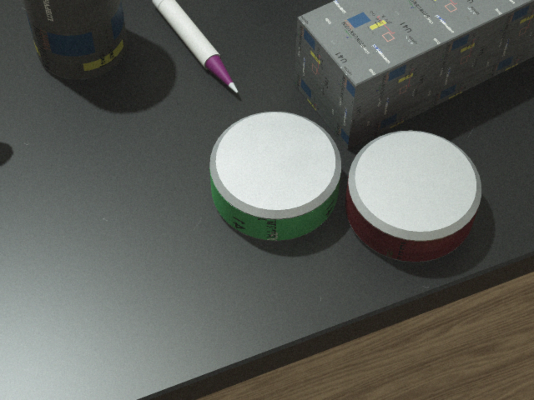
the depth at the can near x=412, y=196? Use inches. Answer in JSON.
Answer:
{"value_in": 25.4}
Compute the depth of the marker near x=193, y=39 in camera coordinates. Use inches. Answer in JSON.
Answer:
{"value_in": 29.2}
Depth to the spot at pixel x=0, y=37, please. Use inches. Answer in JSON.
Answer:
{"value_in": 29.9}
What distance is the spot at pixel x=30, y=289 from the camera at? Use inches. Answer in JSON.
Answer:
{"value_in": 25.4}
